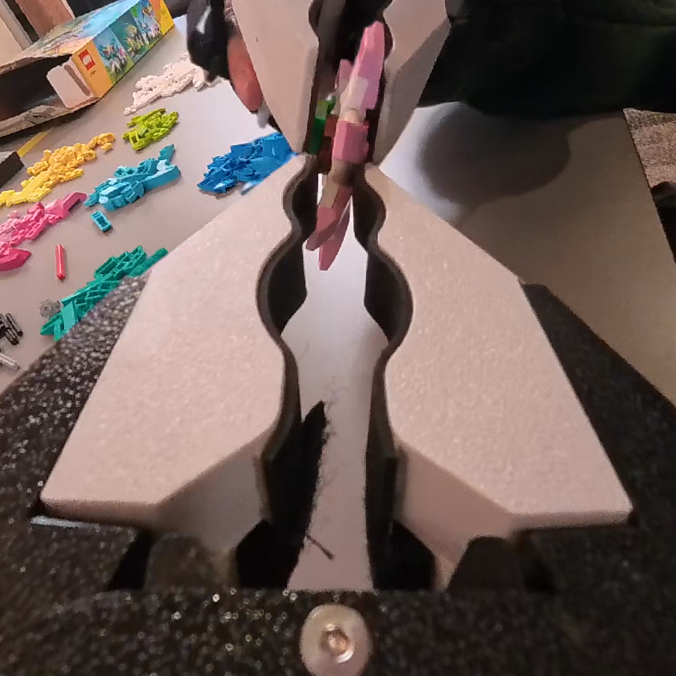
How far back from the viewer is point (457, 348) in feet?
0.280

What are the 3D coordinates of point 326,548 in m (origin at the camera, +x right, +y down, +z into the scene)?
(-0.004, 0.062, 0.201)

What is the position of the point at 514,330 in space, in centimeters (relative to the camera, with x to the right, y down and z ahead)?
(2.5, -0.2, 8.8)

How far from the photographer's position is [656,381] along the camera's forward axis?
19.6 centimetres

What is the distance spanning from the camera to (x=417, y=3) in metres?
0.169

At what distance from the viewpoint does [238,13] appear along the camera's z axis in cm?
15.2

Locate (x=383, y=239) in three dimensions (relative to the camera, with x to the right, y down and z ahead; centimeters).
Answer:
(0.8, -1.8, 10.4)

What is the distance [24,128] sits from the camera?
654 millimetres

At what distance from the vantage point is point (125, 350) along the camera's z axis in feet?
0.275

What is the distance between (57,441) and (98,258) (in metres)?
0.351

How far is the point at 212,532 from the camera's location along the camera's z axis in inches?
2.91

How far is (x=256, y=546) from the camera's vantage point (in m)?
0.206

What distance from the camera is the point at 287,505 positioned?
8.44 inches
